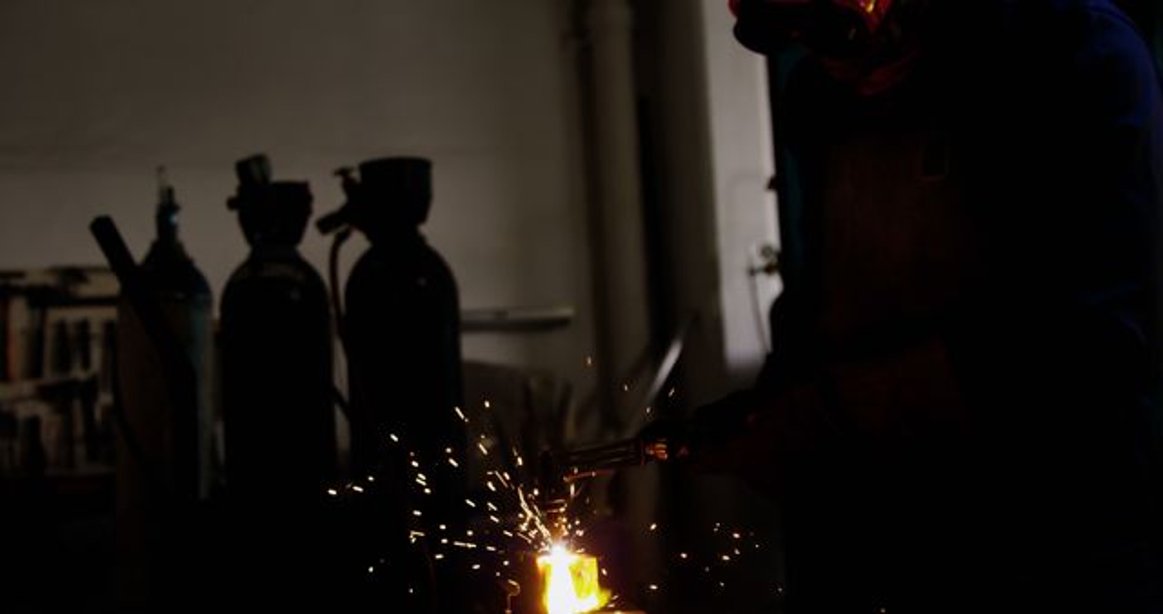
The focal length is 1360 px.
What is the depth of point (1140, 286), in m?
2.270
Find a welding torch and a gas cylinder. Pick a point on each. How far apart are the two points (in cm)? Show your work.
Welding torch: pixel (604, 462), depth ≈ 216.9 cm
Gas cylinder: pixel (277, 351), depth ≈ 273.6 cm
Offset in the image plane ≈ 67.0 cm
Depth offset = 273.6 − 216.9 = 56.7 cm
Straight-line distance = √(offset in the image plane² + depth offset²) = √(67.0² + 56.7²) = 87.8 cm
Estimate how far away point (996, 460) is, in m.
2.425
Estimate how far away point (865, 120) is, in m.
2.830
